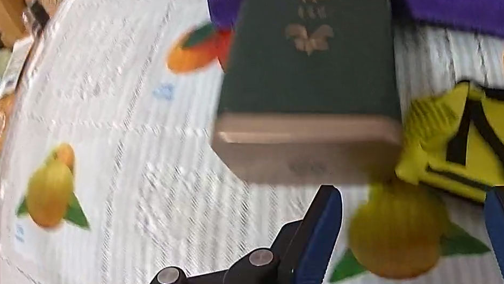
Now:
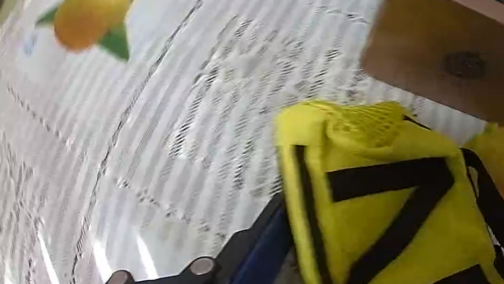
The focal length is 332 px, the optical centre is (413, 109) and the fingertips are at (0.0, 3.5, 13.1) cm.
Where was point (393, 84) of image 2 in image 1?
[276, 183]
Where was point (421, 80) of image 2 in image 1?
[292, 179]
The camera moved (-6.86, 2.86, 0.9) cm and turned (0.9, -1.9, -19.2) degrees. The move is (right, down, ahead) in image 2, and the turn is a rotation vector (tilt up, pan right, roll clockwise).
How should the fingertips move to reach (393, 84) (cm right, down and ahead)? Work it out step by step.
Match in image 1: (276, 183)
Lens distortion: too large to triangulate
Depth by eye ≈ 15.4 cm
Right of the camera = (x - centre x) × depth / focal length = (393 - 413) × 15.4 / 332 = -0.9 cm
Down from the camera = (y - centre y) × depth / focal length = (84 - 109) × 15.4 / 332 = -1.2 cm
Offset = (right, down, depth) - fingertips = (-0.9, -1.2, 15.4) - (0.0, 3.5, 13.1) = (-0.9, -4.7, 2.3) cm
Between the fingers? no
